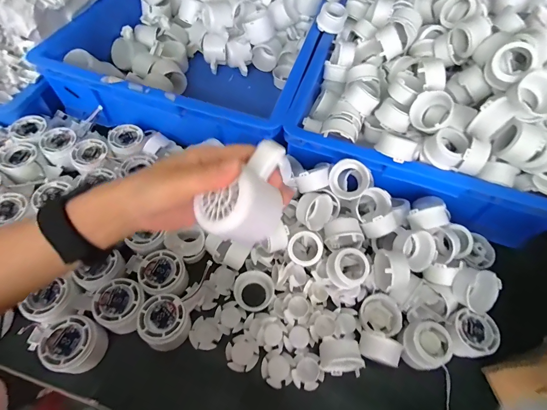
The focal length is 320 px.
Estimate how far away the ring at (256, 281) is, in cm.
43.7
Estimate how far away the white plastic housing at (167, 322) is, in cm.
39.3
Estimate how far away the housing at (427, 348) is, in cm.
40.2
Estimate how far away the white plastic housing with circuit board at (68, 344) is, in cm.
37.2
